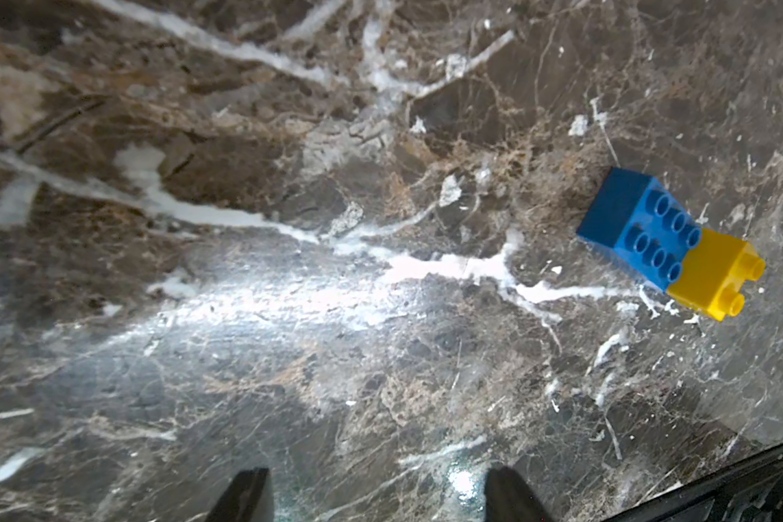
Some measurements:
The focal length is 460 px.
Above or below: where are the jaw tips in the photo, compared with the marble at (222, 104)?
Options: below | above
below

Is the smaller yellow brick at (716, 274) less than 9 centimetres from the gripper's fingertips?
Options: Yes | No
No

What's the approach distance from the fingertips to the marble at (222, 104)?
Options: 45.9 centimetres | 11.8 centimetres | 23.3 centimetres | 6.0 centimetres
6.0 centimetres

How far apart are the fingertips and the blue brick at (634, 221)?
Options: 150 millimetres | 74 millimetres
150 millimetres

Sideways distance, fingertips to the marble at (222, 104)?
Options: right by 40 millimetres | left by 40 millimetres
left by 40 millimetres

